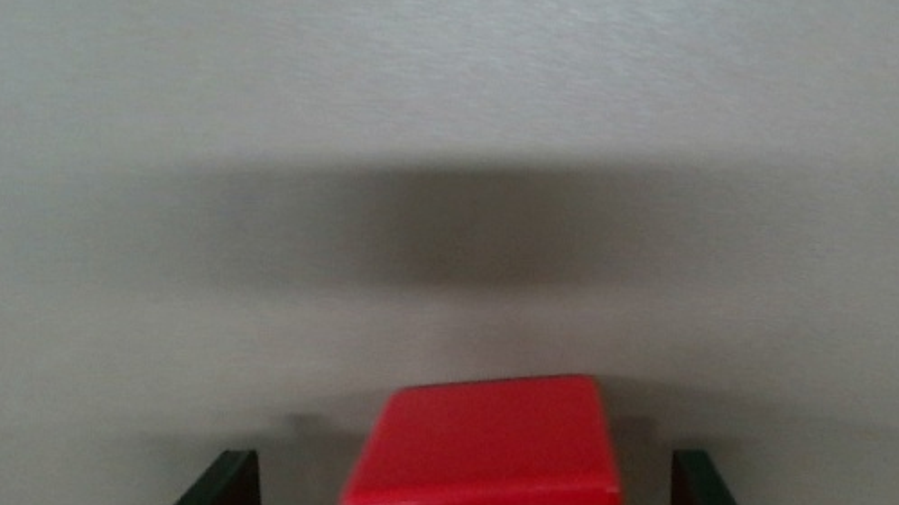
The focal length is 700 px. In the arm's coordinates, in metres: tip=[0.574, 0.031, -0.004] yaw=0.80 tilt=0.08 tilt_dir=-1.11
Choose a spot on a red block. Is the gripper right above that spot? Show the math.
Red block: pixel (484, 502)
Spot straight below the gripper: (467, 466)
Gap right in the image ≈ 0.007 m
Gap up in the image ≈ 0.018 m (measured parallel to the ground, though from here the point appears below the landing spot)
Image right, in the arm's axes = (cos(yaw), sin(yaw)) = (cos(0.80), sin(0.80)) = (0.697, 0.717)
Image up, in the arm's axes = (-sin(yaw), cos(yaw)) = (-0.717, 0.697)
Move = gap right * image right + gap up * image up = 0.007 * (0.697, 0.717) + 0.018 * (-0.717, 0.697) = (-0.008, 0.018) m
Goal = tip + move = (0.574, 0.031) + (-0.008, 0.018) = (0.566, 0.049) m
Distance to move = sqrt((-0.008)^2 + 0.018^2) = 0.01970 m
Lined up (within 0.02 m)? 0.01970 < 0.02, so yes
